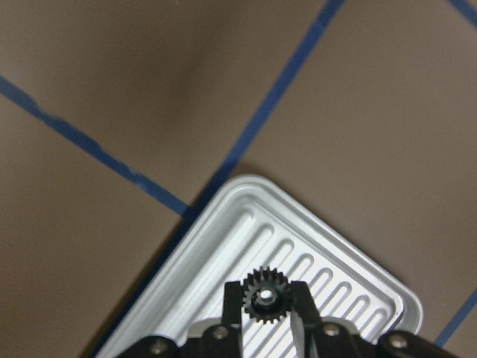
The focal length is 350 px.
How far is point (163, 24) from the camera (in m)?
0.236
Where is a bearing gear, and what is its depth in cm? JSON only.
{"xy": [267, 294], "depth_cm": 14.8}
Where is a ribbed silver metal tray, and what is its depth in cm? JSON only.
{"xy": [252, 227], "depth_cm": 26.1}
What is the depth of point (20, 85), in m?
0.235
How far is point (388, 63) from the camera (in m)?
0.253
